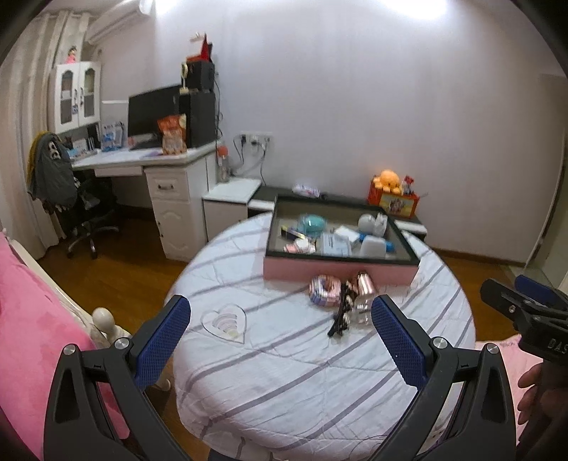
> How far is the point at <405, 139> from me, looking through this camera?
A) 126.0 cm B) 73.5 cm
A) 126.0 cm
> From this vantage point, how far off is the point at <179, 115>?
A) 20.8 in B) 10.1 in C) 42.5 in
C) 42.5 in
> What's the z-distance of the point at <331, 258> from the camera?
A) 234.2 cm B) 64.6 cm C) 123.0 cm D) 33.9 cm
D) 33.9 cm
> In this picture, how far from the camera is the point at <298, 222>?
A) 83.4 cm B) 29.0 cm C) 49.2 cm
C) 49.2 cm
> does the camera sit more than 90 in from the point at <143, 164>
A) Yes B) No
B) No
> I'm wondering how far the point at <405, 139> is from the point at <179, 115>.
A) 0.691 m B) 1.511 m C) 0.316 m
B) 1.511 m
